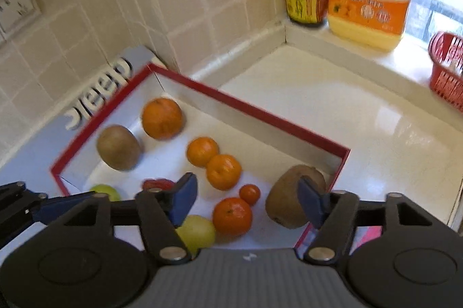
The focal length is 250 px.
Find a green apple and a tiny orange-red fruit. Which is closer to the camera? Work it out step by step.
Green apple: at (196, 233), depth ≈ 22.5 cm
Tiny orange-red fruit: at (249, 194), depth ≈ 26.6 cm
Comparison: 22.5 < 26.6
Closer: green apple
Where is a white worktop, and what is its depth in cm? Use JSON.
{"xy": [366, 115], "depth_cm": 37.0}
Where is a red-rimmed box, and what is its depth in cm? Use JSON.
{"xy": [193, 85], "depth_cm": 32.4}
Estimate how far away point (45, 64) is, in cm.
36.2
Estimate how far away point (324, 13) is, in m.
0.44
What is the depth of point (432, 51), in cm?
29.7
